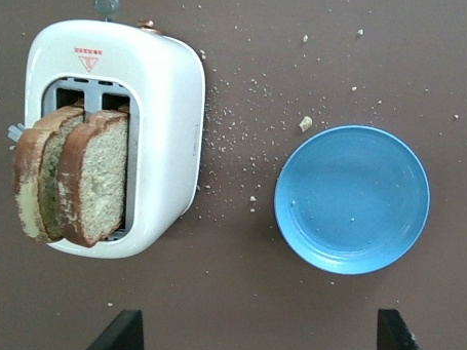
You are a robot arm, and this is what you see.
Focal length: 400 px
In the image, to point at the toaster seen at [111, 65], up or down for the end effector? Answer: I'd say up.
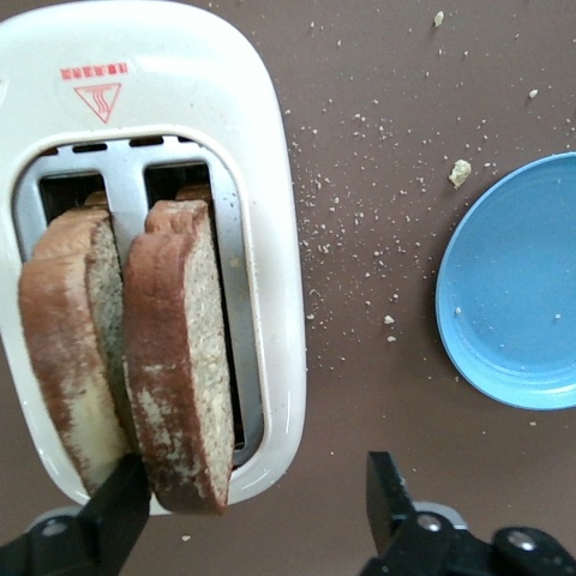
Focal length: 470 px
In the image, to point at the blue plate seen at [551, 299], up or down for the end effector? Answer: I'd say up.
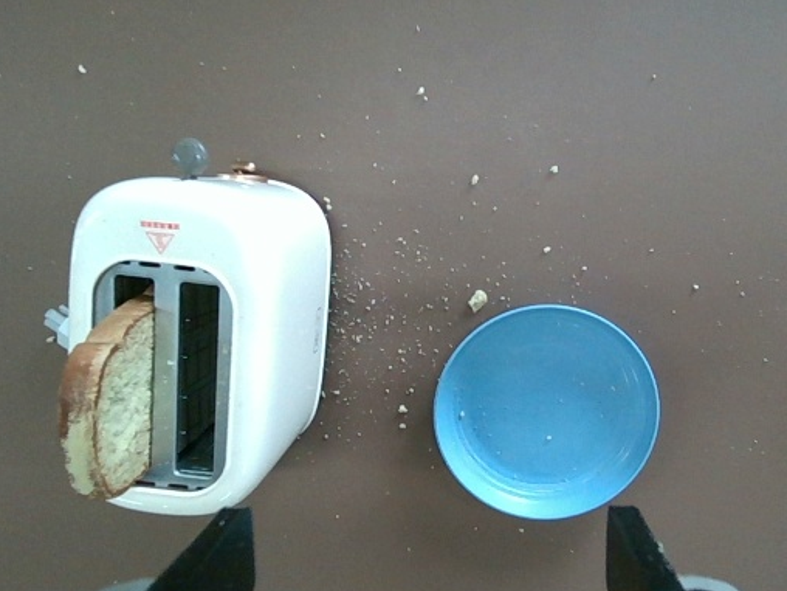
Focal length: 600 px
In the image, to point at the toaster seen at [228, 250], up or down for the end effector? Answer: I'd say up.
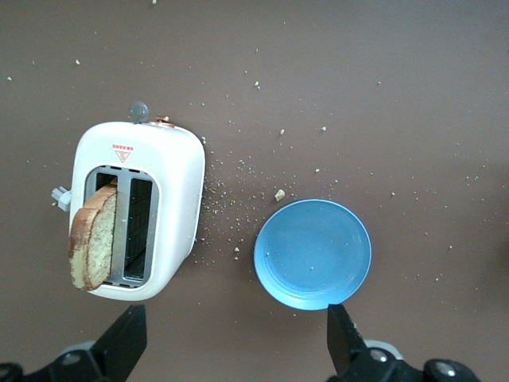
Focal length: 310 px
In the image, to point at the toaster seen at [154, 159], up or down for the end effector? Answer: I'd say up.
